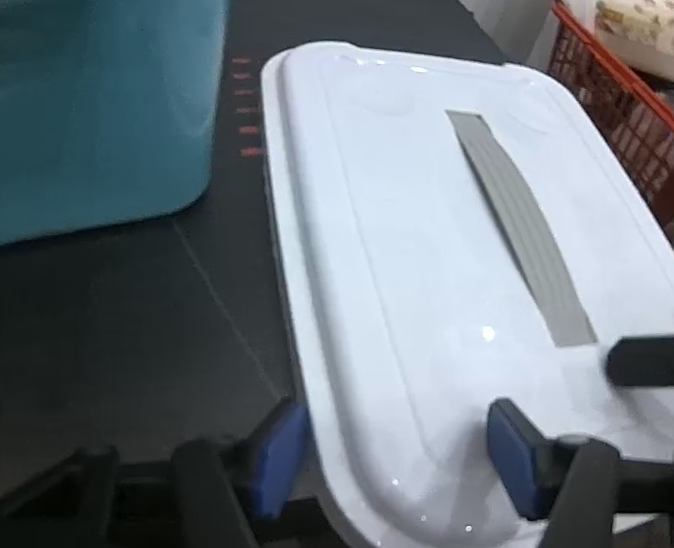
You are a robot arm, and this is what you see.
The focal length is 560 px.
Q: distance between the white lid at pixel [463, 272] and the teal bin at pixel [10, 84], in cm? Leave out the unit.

16.6

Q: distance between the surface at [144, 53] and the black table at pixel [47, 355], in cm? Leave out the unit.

10.4

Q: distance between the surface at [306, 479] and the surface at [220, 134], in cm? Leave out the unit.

17.1

